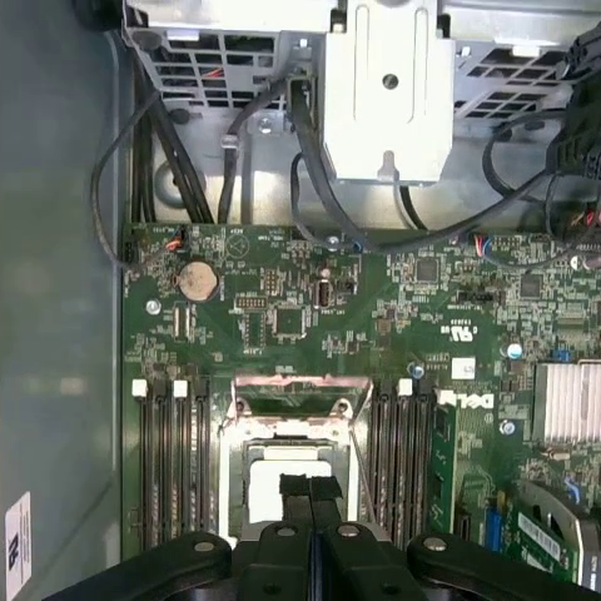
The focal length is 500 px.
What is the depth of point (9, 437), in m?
0.152
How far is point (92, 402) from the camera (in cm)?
22.9
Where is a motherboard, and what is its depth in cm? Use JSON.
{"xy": [480, 401], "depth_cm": 27.6}
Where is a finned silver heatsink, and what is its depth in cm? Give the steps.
Pixel: (577, 397)
Edge pixels: (578, 442), (580, 363)
Span in the image = sqrt((580 - 578)**2 + (442 - 363)**2) = 79 px
Actual span ~ 4.4 cm
Depth = focal length * actual span / span in the image = 500 * 4.4 / 79 = 27.8 cm
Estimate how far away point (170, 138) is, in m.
0.266
